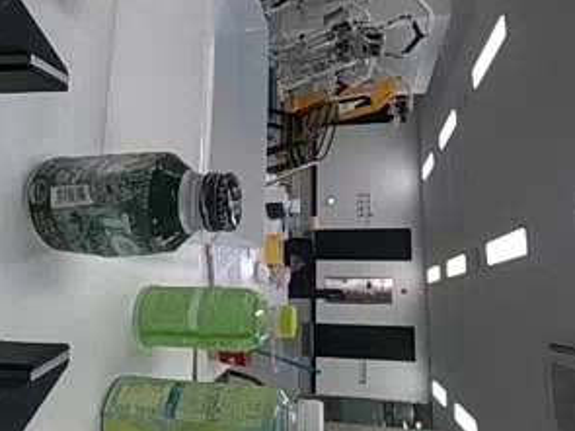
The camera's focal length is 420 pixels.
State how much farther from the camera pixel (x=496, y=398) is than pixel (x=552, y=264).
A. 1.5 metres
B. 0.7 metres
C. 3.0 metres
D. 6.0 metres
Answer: A
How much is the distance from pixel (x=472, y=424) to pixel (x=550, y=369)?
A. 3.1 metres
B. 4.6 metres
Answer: A
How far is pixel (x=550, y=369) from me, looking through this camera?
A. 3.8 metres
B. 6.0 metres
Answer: A
